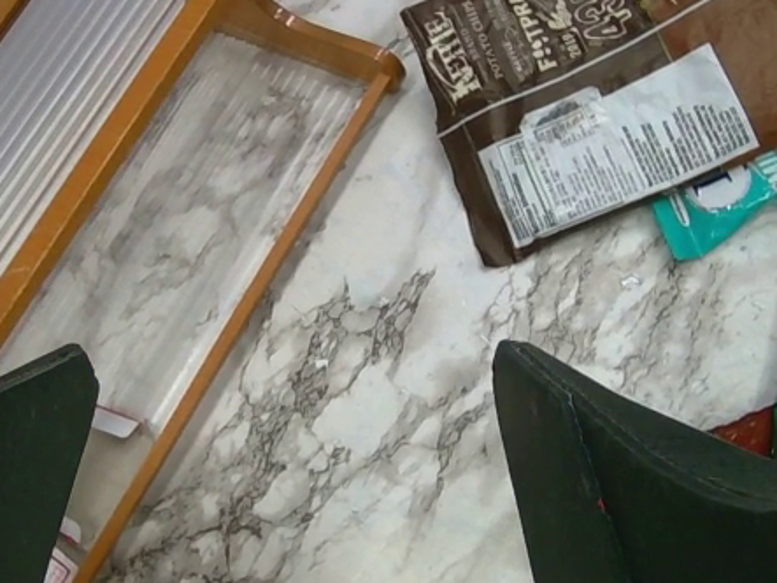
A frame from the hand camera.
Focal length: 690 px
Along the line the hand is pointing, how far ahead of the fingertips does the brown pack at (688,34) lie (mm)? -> 255 mm
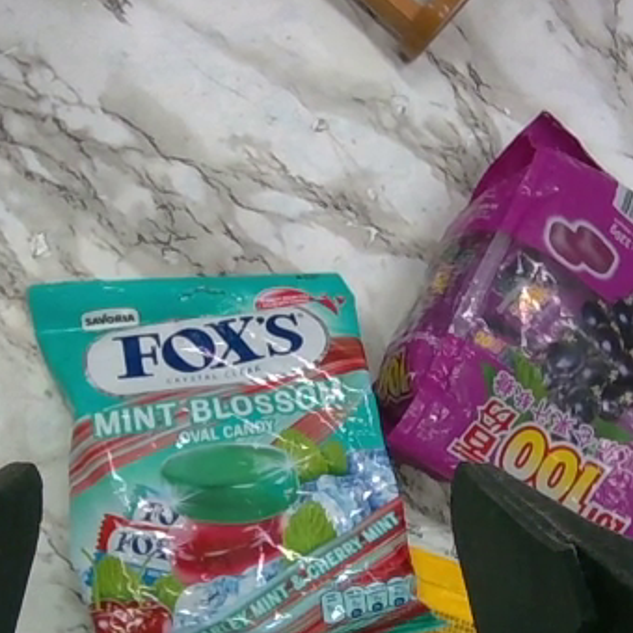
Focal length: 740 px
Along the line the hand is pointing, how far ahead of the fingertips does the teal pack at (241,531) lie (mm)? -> 49 mm
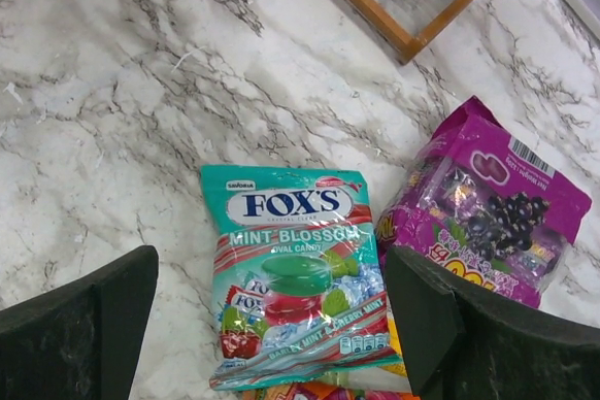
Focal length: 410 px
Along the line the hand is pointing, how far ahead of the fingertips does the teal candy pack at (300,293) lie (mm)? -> 53 mm
